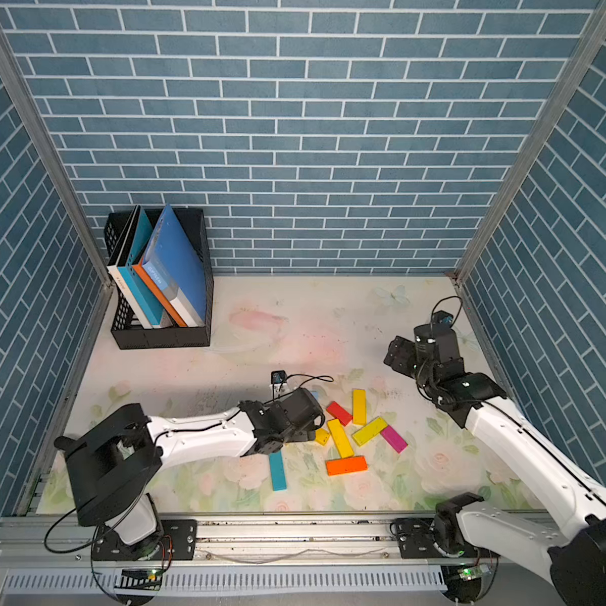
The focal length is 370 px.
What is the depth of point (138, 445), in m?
0.483
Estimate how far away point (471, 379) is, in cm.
58.8
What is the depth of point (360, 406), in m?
0.935
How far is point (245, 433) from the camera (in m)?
0.568
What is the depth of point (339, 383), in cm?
99.0
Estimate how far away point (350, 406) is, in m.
0.942
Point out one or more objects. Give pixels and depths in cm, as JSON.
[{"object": "black mesh book basket", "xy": [130, 331], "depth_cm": 110.4}, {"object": "orange block", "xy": [339, 467], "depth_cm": 85.1}, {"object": "orange spine book", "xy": [167, 308], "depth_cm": 94.4}, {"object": "white black book", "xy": [137, 310], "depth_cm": 93.3}, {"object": "teal book", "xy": [142, 296], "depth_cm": 89.3}]
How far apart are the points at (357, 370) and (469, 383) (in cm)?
44.1
